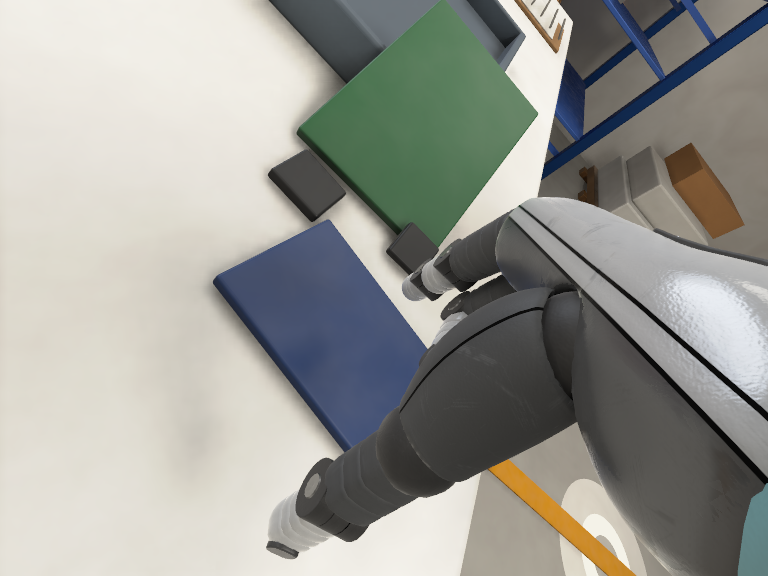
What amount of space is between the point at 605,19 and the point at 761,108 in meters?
1.541

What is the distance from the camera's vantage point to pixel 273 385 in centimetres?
20.7

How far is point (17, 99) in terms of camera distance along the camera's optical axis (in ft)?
0.622

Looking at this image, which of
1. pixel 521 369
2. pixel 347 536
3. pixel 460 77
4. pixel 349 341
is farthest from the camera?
pixel 460 77

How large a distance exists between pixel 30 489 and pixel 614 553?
2.281m

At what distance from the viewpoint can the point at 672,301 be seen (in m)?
0.064

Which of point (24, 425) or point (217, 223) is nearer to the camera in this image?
point (24, 425)

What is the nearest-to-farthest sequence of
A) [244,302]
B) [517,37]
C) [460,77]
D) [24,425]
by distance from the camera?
[24,425]
[244,302]
[460,77]
[517,37]

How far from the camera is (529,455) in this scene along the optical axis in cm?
176.0

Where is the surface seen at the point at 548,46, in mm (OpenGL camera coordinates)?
(394, 578, -1030)

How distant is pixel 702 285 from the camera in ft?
0.205

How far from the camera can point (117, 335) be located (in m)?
0.174

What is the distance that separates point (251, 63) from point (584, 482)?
215.7 cm

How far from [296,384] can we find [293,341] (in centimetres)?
2.1

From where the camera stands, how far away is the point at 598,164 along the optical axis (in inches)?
174.17

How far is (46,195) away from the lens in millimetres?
180

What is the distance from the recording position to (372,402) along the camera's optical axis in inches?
9.02

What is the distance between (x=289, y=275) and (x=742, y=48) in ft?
15.843

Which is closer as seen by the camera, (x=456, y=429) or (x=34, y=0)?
(x=456, y=429)

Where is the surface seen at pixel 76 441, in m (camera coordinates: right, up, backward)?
(-0.108, -0.054, -0.151)

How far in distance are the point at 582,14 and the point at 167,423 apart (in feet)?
15.329

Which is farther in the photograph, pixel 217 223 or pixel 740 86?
pixel 740 86

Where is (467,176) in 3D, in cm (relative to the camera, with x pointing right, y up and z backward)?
(6.7, 8.9, -34.5)
